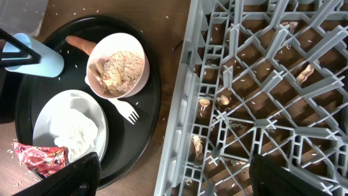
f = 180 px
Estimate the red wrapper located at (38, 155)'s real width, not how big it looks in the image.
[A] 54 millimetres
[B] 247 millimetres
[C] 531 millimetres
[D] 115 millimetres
[A] 54 millimetres
